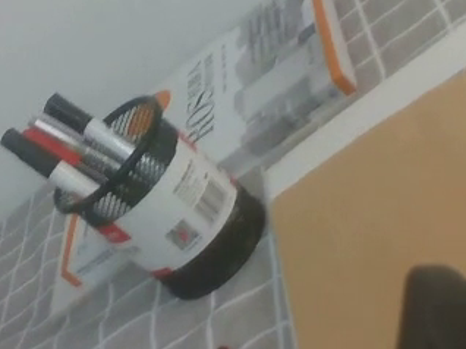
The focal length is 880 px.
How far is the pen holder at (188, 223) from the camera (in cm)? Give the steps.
Physical size ≈ 7.5 cm
Edges: (128, 254), (201, 154)
Size in the image = √((201 − 128)² + (254 − 154)²) = 124 px
Depth = focal length × physical size / size in the image = 880 × 7.5 / 124 = 53.2 cm
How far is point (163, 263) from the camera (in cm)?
53.5
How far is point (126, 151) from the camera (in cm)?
51.9
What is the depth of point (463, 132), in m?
0.429
